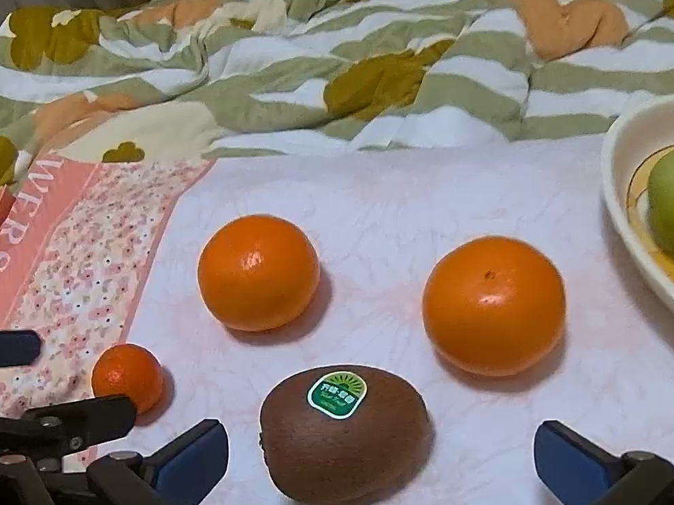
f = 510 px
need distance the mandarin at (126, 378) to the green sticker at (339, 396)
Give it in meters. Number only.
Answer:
0.108
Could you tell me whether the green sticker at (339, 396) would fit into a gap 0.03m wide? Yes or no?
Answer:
Yes
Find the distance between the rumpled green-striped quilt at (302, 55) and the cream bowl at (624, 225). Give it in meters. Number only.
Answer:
0.668
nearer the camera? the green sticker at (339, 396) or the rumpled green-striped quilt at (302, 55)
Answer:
green sticker
